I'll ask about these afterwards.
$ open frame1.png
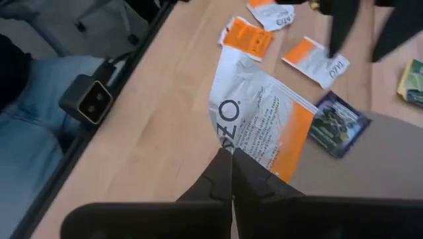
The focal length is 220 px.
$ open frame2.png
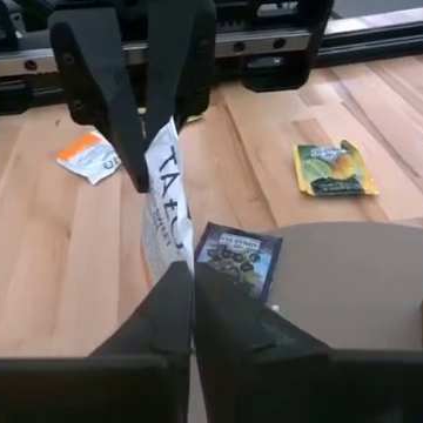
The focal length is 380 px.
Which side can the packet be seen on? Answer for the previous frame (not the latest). Right
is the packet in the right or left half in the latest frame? Right
